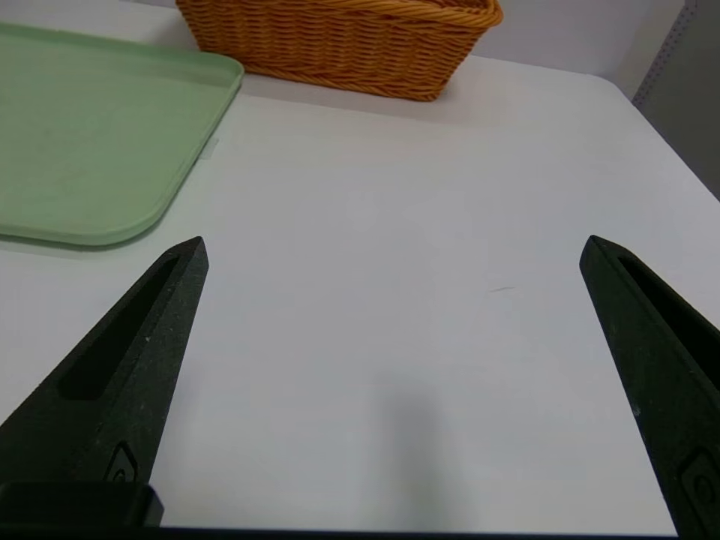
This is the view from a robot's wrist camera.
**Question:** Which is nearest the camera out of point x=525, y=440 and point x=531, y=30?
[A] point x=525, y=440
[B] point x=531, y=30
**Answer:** A

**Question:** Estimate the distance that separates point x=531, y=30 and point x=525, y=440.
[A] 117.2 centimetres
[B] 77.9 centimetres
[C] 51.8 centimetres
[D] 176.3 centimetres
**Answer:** C

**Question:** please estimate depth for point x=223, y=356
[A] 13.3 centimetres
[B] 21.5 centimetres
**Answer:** B

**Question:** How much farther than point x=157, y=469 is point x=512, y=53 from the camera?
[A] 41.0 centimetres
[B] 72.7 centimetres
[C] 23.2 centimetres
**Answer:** A

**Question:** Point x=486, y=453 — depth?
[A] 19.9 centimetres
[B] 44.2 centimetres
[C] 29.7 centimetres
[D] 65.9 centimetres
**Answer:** A

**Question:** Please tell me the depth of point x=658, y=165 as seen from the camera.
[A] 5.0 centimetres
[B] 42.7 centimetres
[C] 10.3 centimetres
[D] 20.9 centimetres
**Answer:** B

